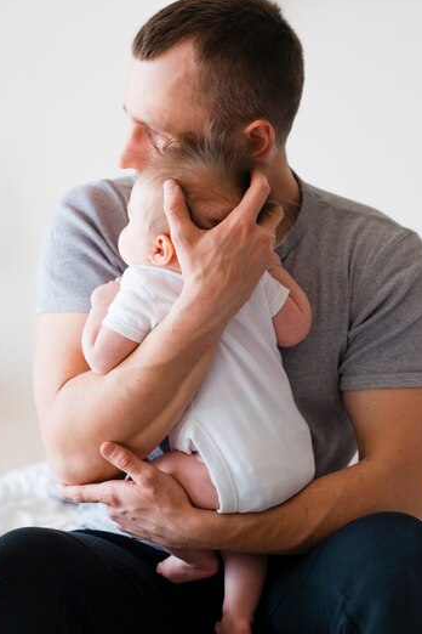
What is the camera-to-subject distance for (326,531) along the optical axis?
125 centimetres

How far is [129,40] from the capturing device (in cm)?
312

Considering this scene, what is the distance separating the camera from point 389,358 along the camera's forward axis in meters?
1.37

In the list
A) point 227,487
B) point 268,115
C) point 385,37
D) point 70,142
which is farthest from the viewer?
point 70,142

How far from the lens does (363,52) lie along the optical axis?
2.77m

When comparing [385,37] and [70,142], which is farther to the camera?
[70,142]

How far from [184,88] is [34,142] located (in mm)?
1999

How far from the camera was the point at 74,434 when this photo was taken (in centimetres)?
123

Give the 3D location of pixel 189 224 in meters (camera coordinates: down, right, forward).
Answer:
(-0.11, -0.02, 1.18)

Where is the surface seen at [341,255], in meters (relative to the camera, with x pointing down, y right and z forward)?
(-0.09, 0.18, 1.43)

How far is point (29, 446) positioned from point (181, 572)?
223cm

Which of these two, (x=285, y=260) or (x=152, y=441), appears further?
(x=285, y=260)

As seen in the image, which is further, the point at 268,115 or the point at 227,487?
the point at 268,115

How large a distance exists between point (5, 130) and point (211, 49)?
204 cm

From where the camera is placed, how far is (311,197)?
1.50 meters

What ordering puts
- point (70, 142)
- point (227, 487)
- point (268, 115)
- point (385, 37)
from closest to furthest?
point (227, 487) → point (268, 115) → point (385, 37) → point (70, 142)

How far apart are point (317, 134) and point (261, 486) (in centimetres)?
184

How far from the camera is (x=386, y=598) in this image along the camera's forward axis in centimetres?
105

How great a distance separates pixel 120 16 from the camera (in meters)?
3.11

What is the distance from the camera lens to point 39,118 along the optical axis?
325cm

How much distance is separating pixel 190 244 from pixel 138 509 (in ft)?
1.02

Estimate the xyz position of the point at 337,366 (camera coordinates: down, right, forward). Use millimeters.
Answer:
(68, 175, 1404)

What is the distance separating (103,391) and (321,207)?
1.56 ft
